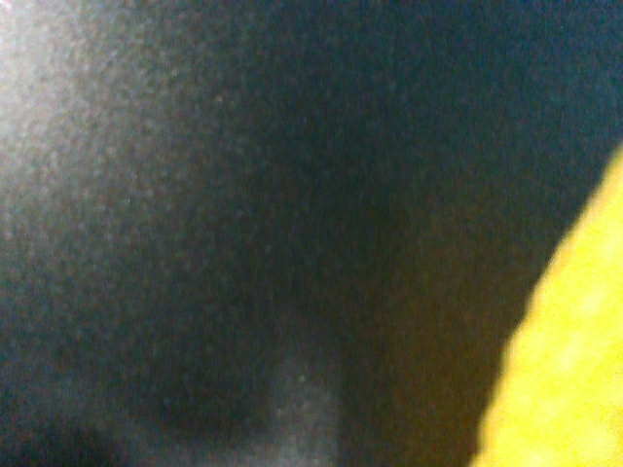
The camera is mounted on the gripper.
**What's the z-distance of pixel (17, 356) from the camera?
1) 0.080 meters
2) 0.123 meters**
1)

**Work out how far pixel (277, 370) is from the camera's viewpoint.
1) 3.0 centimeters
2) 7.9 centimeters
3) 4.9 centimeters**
2)

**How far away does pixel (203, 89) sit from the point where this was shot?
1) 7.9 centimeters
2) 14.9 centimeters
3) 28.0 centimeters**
1)

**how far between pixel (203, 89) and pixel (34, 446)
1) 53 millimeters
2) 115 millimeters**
1)

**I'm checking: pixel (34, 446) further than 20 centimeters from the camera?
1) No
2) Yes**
1)

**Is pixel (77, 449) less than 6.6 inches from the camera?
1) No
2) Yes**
2)

